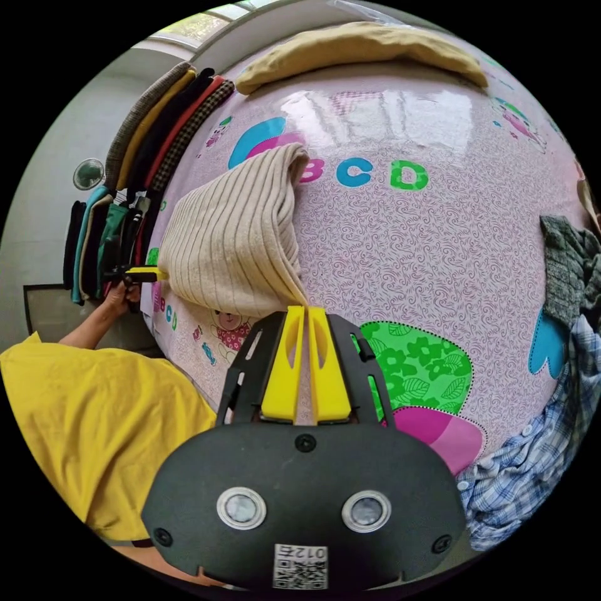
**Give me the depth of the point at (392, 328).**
Approx. 6.9 inches.

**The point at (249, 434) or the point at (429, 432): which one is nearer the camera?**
The point at (249, 434).

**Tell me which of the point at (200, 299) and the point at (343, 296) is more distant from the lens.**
The point at (200, 299).

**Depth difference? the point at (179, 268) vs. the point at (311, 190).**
Approx. 1.7 inches.

